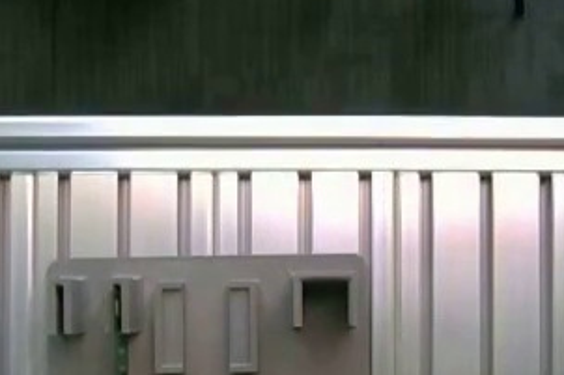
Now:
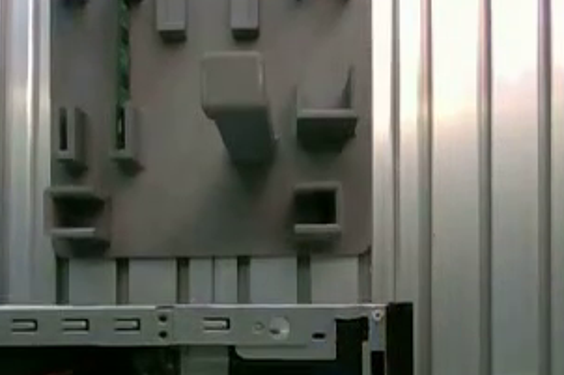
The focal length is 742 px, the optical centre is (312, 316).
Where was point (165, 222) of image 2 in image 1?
out of view
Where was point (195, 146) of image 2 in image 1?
out of view
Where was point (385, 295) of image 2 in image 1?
out of view
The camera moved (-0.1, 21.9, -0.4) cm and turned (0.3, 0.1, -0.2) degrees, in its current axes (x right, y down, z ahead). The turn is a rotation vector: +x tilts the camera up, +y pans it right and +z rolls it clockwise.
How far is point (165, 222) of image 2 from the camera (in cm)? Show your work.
In image 1: out of view, so can't triangulate
Estimated depth ≈ 47.9 cm
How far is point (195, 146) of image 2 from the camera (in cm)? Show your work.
In image 1: out of view, so can't triangulate
Estimated depth ≈ 47.9 cm
